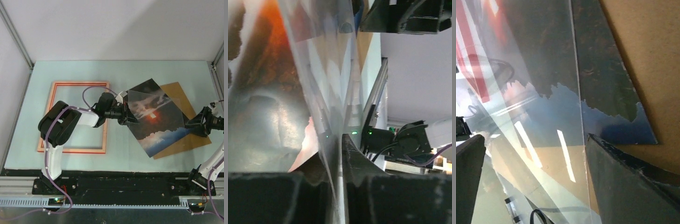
- Depth to pixel (644, 222), please. In m, please.
= 0.075
- How far away does pixel (514, 130) sit from the point where this was shot, in m?
= 0.366
- how far between pixel (560, 42) and pixel (514, 130)
In m, please.
= 0.246
- Estimate the distance from the camera to pixel (586, 24). In m, please.
= 0.124
- Looking at this photo, what's the depth of pixel (480, 11), in m?
= 0.301
- Compare pixel (662, 137) with pixel (597, 160): which one is closer to the camera?
= pixel (662, 137)
- Would you say pixel (560, 42) lies more than 0.1 m from where the camera is?
= yes
